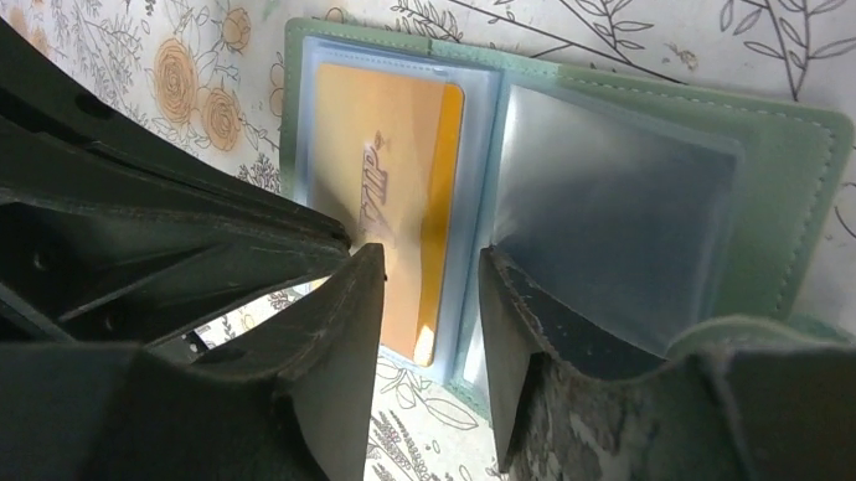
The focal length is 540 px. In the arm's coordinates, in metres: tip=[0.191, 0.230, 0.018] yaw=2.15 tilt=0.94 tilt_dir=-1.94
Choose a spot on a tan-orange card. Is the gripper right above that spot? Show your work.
Tan-orange card: at (387, 114)
Going straight down, the gripper lands at: (449, 248)
Gap right in the image ~ -0.021 m
Gap up in the image ~ 0.039 m
Image right, in the arm's axes = (cos(yaw), sin(yaw)) = (cos(2.15), sin(2.15)) = (-0.547, 0.837)
Image up, in the arm's axes = (-sin(yaw), cos(yaw)) = (-0.837, -0.547)
Move = gap right * image right + gap up * image up = -0.021 * (-0.547, 0.837) + 0.039 * (-0.837, -0.547) = (-0.021, -0.039) m
New position = tip + move = (0.191, 0.230) + (-0.021, -0.039) = (0.170, 0.191) m
Distance to move = sqrt((-0.021)**2 + (-0.039)**2) = 0.044 m
Lined up (within 0.02 m)? 0.044 >= 0.02, so no
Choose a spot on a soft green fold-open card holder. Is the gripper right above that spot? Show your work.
Soft green fold-open card holder: at (795, 139)
Going straight down, the gripper lands at: (449, 248)
Gap right in the image ~ 0.081 m
Gap up in the image ~ 0.034 m
Image right, in the arm's axes = (cos(yaw), sin(yaw)) = (cos(2.15), sin(2.15)) = (-0.547, 0.837)
Image up, in the arm's axes = (-sin(yaw), cos(yaw)) = (-0.837, -0.547)
Move = gap right * image right + gap up * image up = 0.081 * (-0.547, 0.837) + 0.034 * (-0.837, -0.547) = (-0.073, 0.049) m
New position = tip + move = (0.191, 0.230) + (-0.073, 0.049) = (0.118, 0.279) m
Distance to move = sqrt((-0.073)**2 + 0.049**2) = 0.088 m
Lined up (within 0.02 m)? 0.088 >= 0.02, so no
